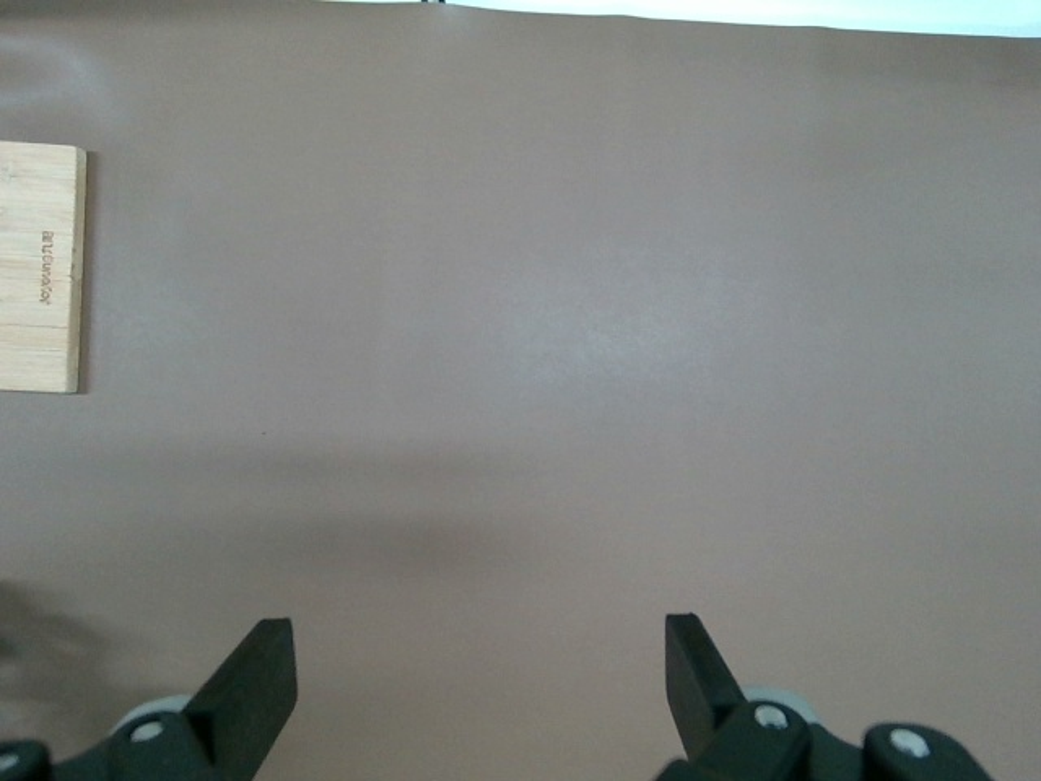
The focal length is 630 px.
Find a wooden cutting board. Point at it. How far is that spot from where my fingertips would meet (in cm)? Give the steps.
Where the fingertips would meet: at (482, 622), depth ~ 16.4 cm
Wooden cutting board: at (41, 174), depth ~ 59.9 cm
Ahead = object depth - fingertip depth = 59.9 - 16.4 = 43.5 cm
Right of the fingertips ~ -45.3 cm
Down from the fingertips ~ -26.9 cm
Straight-line distance = sqrt(ahead**2 + right**2 + down**2) = sqrt(43.5**2 + (-45.3)**2 + (-26.9)**2) = 68.3 cm
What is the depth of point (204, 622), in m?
0.632
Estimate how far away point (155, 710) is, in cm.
11.0
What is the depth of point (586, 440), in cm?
63.1
